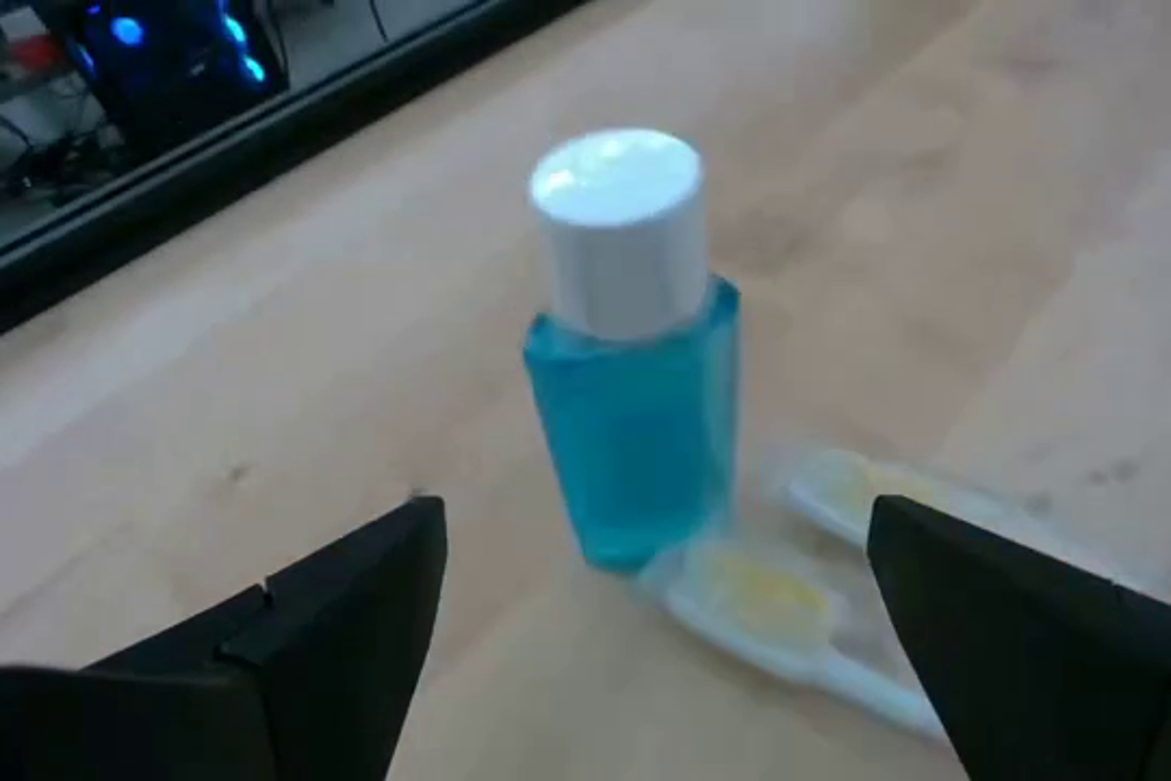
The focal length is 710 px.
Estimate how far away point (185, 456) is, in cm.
18.5
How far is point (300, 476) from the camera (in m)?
0.176
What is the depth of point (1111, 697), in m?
0.063
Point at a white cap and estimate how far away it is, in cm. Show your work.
Pixel: (616, 183)
Edge pixels: (614, 131), (623, 339)
Size in the image = sqrt((623 - 614)**2 + (339 - 131)**2) = 208 px
Physical size ~ 2.8 cm
Distance = focal length * physical size / size in the image = 710 * 2.8 / 208 = 9.6 cm
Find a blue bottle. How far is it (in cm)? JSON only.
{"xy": [632, 348], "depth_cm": 9.6}
